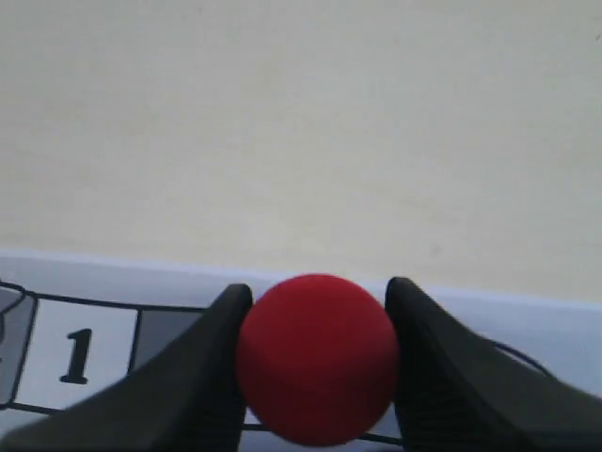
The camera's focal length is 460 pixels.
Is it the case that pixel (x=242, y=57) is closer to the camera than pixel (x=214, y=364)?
No.

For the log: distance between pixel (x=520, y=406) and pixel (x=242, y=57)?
Around 220 mm.

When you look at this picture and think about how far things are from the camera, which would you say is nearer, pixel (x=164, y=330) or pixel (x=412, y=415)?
Pixel (x=412, y=415).

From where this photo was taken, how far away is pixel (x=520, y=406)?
Around 60 mm.

